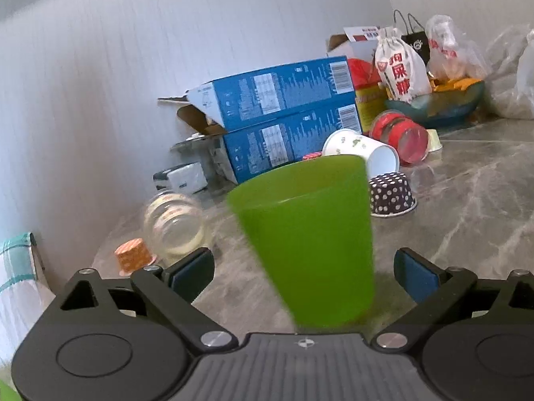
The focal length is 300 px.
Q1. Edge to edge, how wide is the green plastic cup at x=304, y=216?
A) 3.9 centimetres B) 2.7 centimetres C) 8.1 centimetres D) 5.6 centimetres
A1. D

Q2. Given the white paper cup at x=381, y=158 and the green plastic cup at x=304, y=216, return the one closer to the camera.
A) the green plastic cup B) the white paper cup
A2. A

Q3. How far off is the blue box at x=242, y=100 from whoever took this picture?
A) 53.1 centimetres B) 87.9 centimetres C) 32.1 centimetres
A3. A

